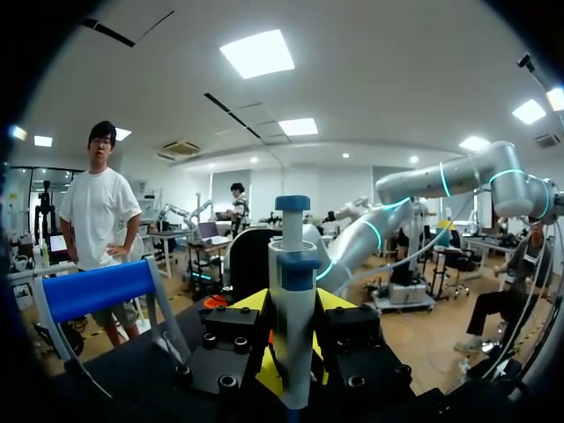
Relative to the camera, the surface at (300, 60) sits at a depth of 4 feet.
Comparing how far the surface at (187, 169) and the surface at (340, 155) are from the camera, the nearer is the surface at (340, 155).
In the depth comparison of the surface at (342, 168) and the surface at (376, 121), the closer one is the surface at (376, 121).
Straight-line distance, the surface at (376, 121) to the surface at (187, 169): 18 feet.
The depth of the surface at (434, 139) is 9 feet.
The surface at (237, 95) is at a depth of 6 feet.
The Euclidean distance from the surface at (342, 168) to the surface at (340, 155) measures 3 feet.
